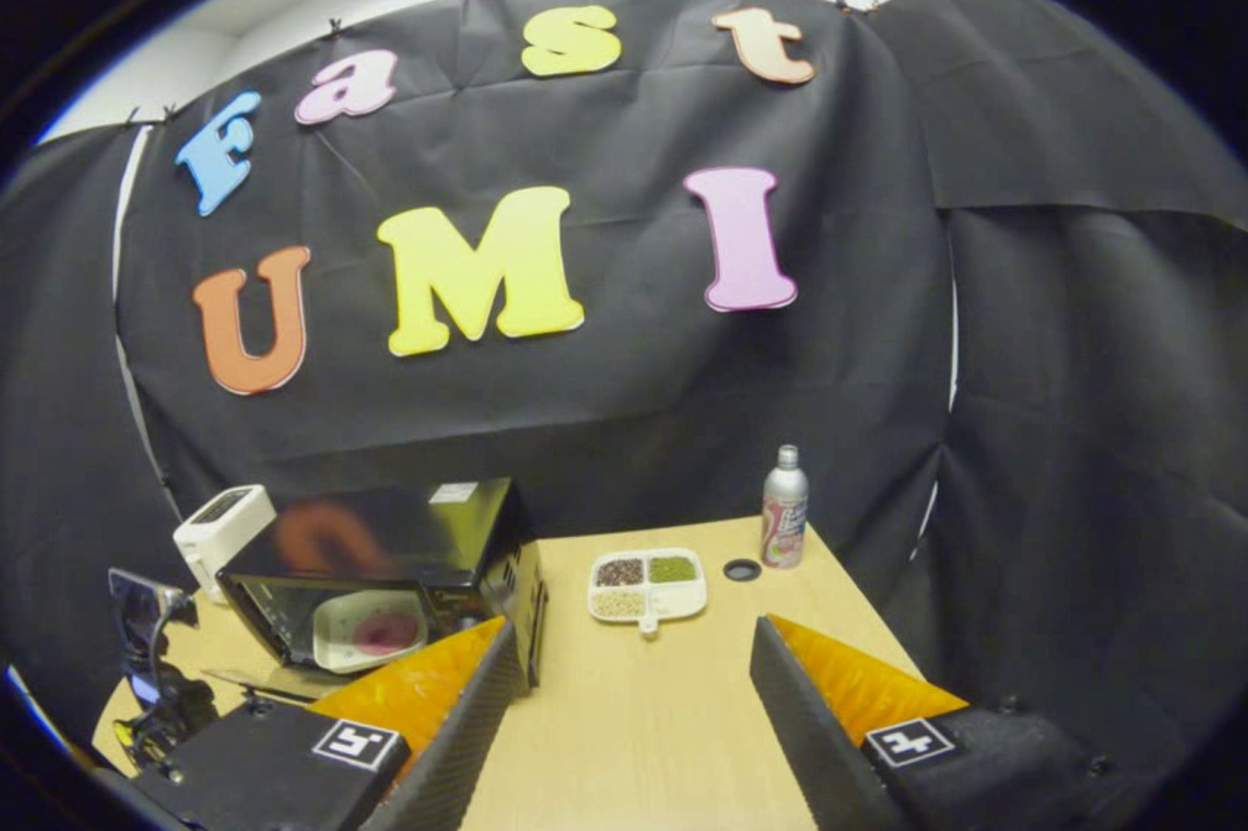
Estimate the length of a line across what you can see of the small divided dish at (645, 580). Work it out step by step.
Physical size ≈ 15.8 cm
Edges: (588, 592), (705, 592)
Size in the image = 705 - 588 = 117 px
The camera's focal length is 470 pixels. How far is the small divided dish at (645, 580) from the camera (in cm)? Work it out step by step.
Distance from the camera = focal length × physical size / size in the image = 470 × 15.8 / 117 = 63.5 cm
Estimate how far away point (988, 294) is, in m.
0.619
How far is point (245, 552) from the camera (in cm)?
41.6
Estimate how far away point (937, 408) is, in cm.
80.2
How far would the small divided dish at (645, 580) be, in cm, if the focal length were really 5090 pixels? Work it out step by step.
Distance from the camera = focal length × physical size / size in the image = 5090 × 15.8 / 117 = 687.4 cm
